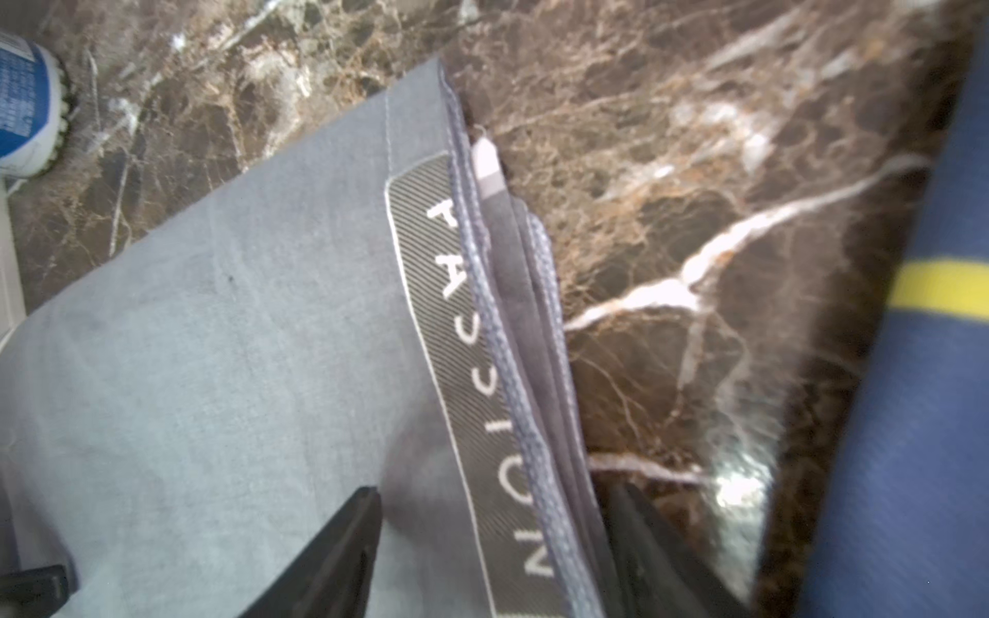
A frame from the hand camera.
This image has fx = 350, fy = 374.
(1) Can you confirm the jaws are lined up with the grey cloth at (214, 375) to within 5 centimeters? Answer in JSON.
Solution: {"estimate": false}
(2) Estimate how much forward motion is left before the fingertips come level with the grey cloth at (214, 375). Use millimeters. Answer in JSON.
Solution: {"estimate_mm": 31}
